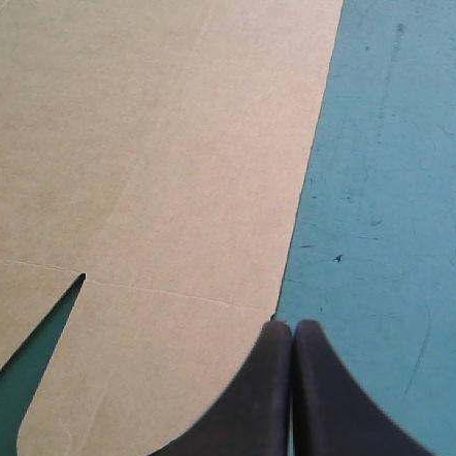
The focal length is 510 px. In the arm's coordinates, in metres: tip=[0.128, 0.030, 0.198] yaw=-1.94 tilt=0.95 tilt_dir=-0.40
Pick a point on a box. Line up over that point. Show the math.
Box: at (129, 164)
Where the gripper would land: (270, 452)
Error right in the picture ≈ -0.089 m
Error up in the picture ≈ 0.158 m
Picture right, in the arm's axes = (cos(yaw), sin(yaw)) = (cos(-1.94), sin(-1.94)) = (-0.361, -0.933)
Picture up, in the arm's axes = (-sin(yaw), cos(yaw)) = (0.933, -0.361)
Move = error right × picture right + error up × picture up = -0.089 × (-0.361, -0.933) + 0.158 × (0.933, -0.361) = (0.180, 0.026) m
New position = tip + move = (0.128, 0.030) + (0.180, 0.026) = (0.308, 0.056) m
Distance to move = √(0.180² + 0.026²) = 0.182 m
Lined up before moving (within 0.02 m)? 0.182 ≥ 0.02, so no
